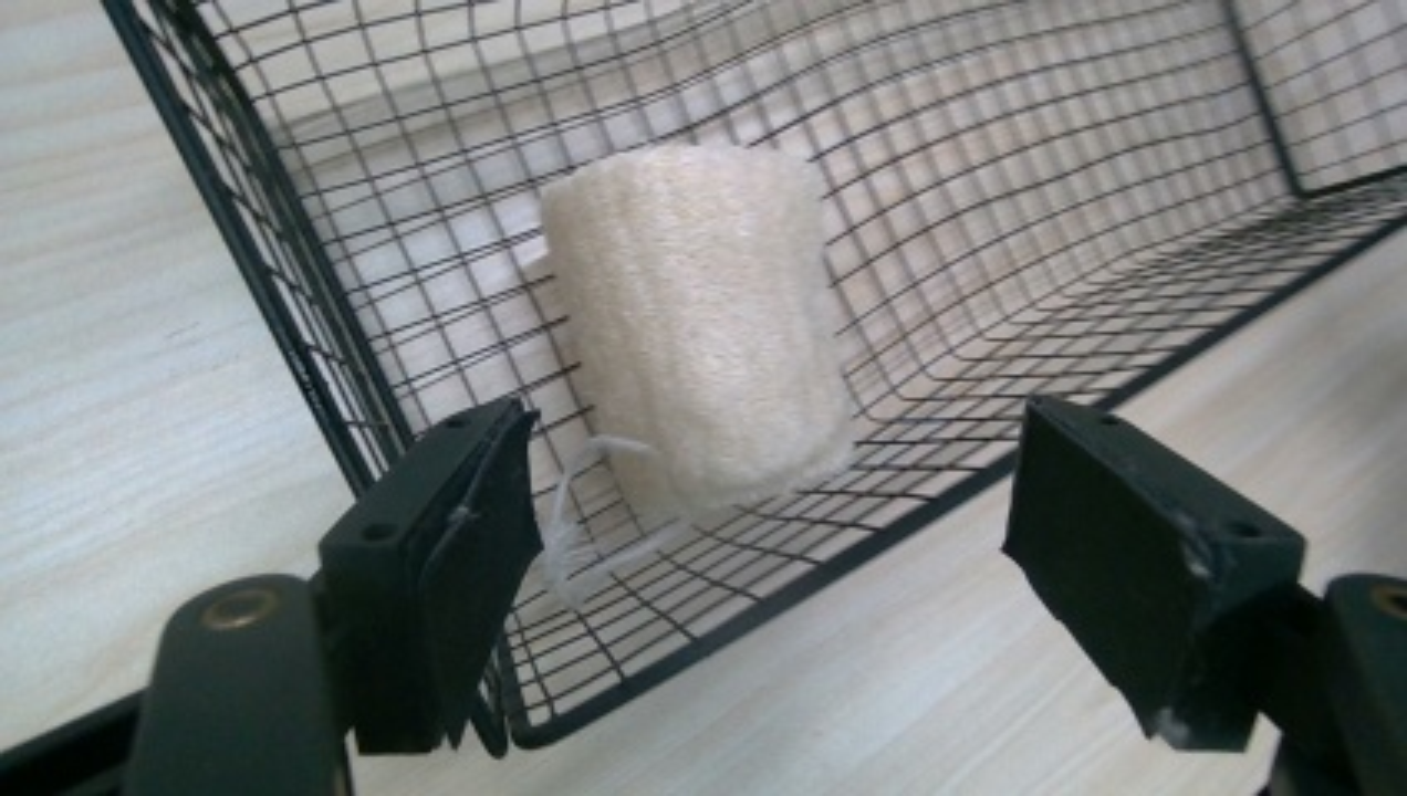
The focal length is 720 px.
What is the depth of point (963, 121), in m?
0.25
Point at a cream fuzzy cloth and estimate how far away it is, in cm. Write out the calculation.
Position in the image: (681, 223)
Edge pixels: (673, 146), (723, 507)
Size in pixels = √((723 − 673)² + (507 − 146)²) = 364 px
Real size ≈ 7.4 cm
Distance from the camera = focal length × real size / size in pixels = 720 × 7.4 / 364 = 14.6 cm
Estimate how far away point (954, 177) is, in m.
0.25
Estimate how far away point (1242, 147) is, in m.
0.30
